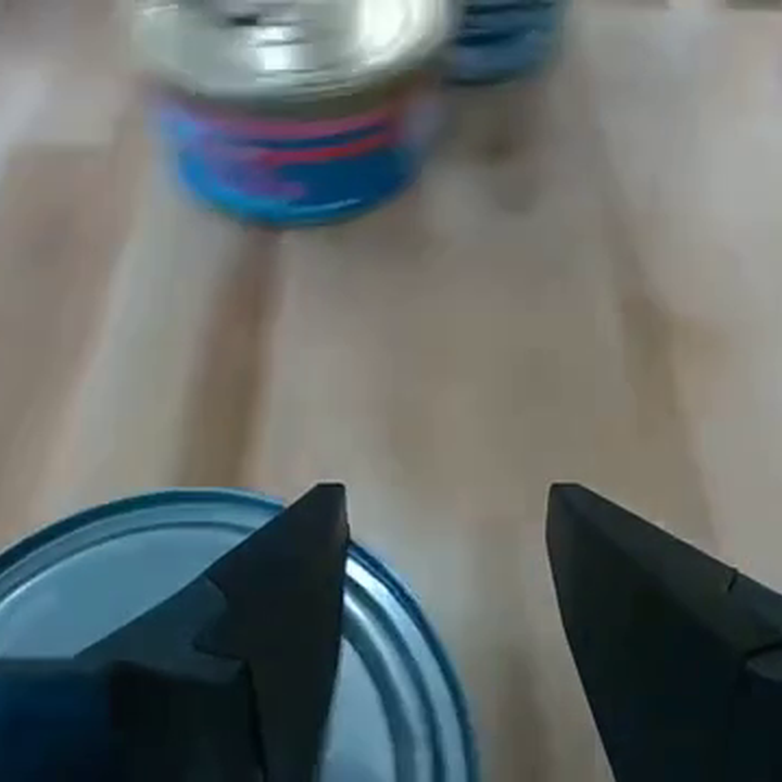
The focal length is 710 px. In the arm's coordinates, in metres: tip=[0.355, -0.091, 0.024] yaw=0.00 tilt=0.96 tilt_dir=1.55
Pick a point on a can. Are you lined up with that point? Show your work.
Can: pixel (109, 561)
Where the gripper would land if lowered vertically: (440, 596)
Error right in the image ≈ -0.058 m
Error up in the image ≈ -0.002 m
Image right, in the arm's axes = (cos(yaw), sin(yaw)) = (cos(0.00), sin(0.00)) = (1.000, 0.000)
Image up, in the arm's axes = (-sin(yaw), cos(yaw)) = (0.000, 1.000)
Move = error right * image right + error up * image up = -0.058 * (1.000, 0.000) + (-0.002) * (0.000, 1.000) = (-0.058, -0.002) m
Target = tip + move = (0.355, -0.091) + (-0.058, -0.002) = (0.297, -0.093) m
Length of the move = sqrt((-0.058)^2 + (-0.002)^2) = 0.058 m
Lined up (within 0.02 m)? 0.058 >= 0.02, so no
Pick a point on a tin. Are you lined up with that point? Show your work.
Tin: pixel (496, 33)
Where the gripper would land if lowered vertically: (440, 596)
Error right in the image ≈ 0.023 m
Error up in the image ≈ 0.170 m
Image right, in the arm's axes = (cos(yaw), sin(yaw)) = (cos(0.00), sin(0.00)) = (1.000, 0.000)
Image up, in the arm's axes = (-sin(yaw), cos(yaw)) = (0.000, 1.000)
Move = error right * image right + error up * image up = 0.023 * (1.000, 0.000) + 0.170 * (0.000, 1.000) = (0.023, 0.170) m
Target = tip + move = (0.355, -0.091) + (0.023, 0.170) = (0.378, 0.079) m
Length of the move = sqrt(0.023^2 + 0.170^2) = 0.172 m
Lined up (within 0.02 m)? 0.172 >= 0.02, so no
